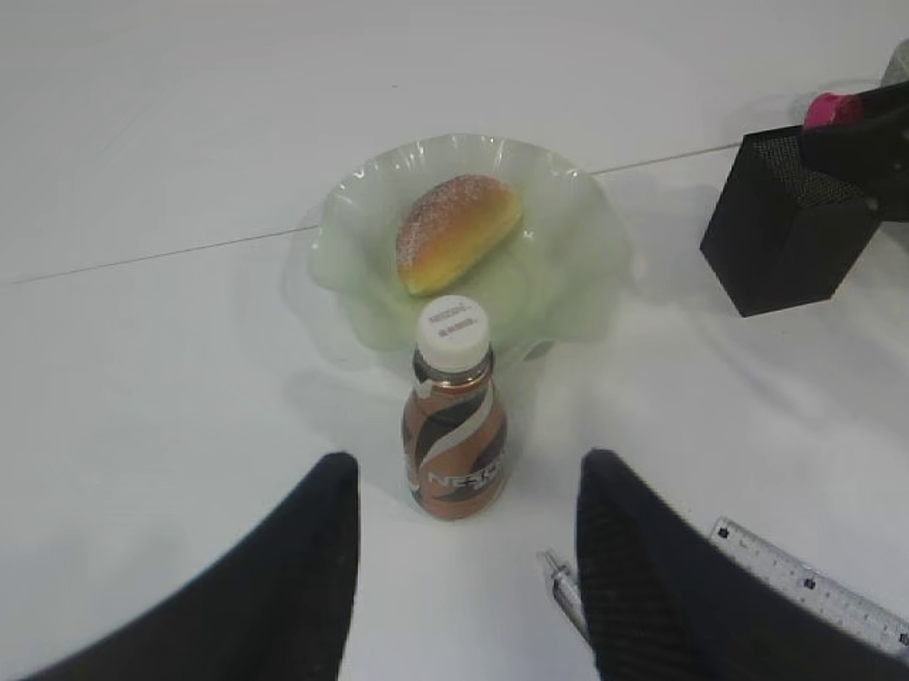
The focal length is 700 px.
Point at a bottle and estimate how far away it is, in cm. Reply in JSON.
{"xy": [452, 424], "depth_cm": 33.4}
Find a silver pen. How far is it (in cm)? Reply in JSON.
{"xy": [563, 588], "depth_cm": 38.6}
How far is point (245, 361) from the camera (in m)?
0.484
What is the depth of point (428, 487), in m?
0.378
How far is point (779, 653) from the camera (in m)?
0.065
